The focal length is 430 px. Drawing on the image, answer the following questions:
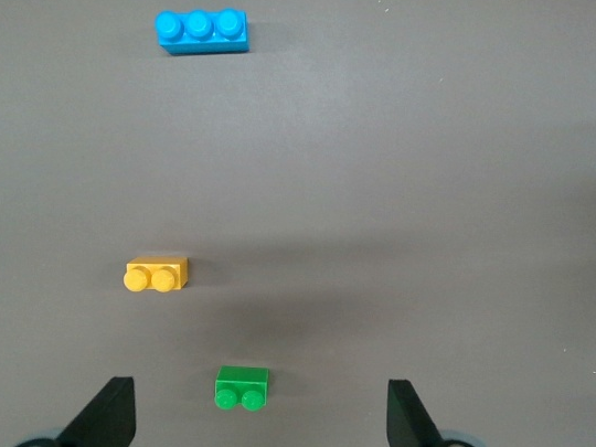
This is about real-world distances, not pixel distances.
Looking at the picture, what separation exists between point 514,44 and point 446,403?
45.8 cm

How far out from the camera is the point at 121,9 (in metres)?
0.48

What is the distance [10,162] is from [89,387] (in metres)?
0.30

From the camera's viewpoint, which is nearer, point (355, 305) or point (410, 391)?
point (410, 391)

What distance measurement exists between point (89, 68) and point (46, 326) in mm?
326

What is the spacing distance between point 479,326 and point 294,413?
0.883ft

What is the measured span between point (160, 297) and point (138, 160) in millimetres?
173

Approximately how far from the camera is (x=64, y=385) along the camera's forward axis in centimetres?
55.3

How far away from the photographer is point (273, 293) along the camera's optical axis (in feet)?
1.77

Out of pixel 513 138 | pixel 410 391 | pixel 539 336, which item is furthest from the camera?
pixel 539 336

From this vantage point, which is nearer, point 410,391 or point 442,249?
point 410,391

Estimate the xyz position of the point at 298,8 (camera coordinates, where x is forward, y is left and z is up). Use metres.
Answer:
(0.489, 0.000, 0.246)

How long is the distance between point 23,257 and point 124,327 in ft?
0.50

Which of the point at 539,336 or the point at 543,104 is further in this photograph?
the point at 539,336

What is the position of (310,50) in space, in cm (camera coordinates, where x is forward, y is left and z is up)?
(49.6, -1.5, 20.1)

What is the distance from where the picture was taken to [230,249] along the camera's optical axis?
0.53 m

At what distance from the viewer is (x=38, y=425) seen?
22.09 inches

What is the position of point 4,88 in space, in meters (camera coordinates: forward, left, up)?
(0.494, 0.345, 0.158)

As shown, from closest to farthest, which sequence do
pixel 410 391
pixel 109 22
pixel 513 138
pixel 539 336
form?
pixel 410 391, pixel 109 22, pixel 513 138, pixel 539 336

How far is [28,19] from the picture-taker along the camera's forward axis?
1.583 feet

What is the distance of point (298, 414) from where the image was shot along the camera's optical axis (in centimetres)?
56.8

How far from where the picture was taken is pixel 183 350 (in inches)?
21.65

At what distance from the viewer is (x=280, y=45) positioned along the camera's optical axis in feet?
1.62
